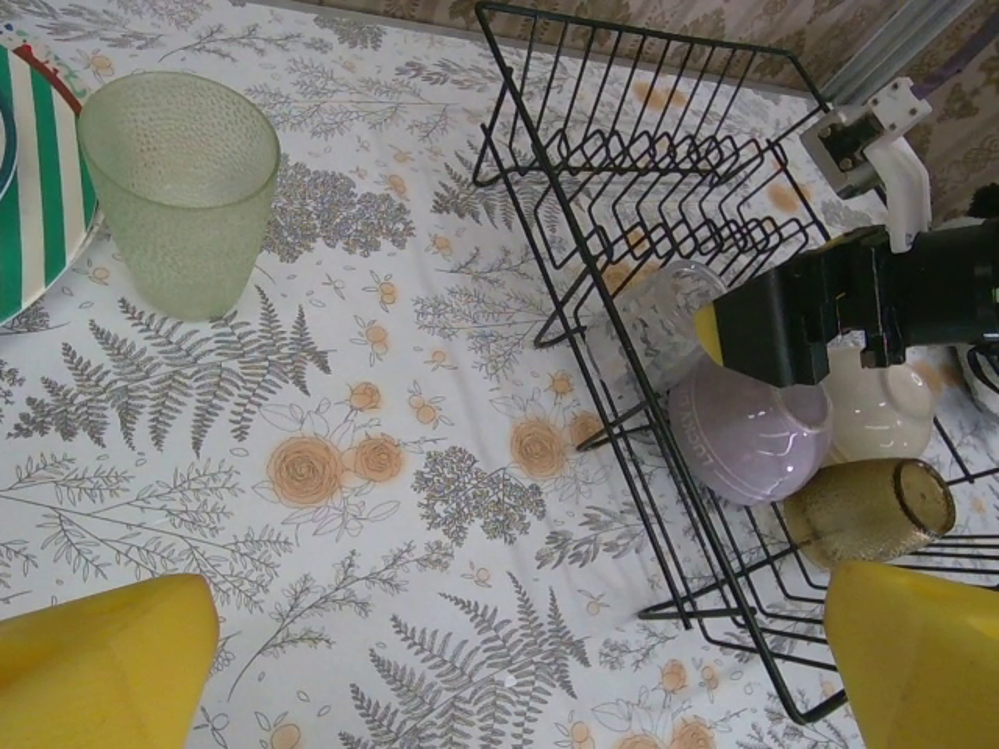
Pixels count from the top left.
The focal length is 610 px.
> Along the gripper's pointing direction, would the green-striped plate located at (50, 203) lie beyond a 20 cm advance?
yes
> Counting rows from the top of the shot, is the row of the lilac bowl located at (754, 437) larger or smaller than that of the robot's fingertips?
The row number is smaller for the lilac bowl located at (754, 437).
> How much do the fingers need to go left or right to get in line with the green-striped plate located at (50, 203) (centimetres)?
It comes to 24.9 cm to the left.
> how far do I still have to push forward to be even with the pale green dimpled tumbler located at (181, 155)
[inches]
Roughly 10.0 in.
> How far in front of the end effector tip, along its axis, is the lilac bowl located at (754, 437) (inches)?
10.0 in in the pointing direction.
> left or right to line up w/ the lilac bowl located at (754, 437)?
It's right for the lilac bowl located at (754, 437).
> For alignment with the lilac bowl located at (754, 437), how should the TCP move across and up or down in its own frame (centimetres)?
The in-plane displacement from the gripper axis to the lilac bowl located at (754, 437) amounts to 15.3 cm to the right and 12.8 cm down.
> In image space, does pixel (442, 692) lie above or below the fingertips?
In the image, pixel (442, 692) is below the fingertips.
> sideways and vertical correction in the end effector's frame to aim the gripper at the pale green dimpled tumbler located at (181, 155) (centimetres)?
Move the gripper 16.7 cm to the left and 3.9 cm up.
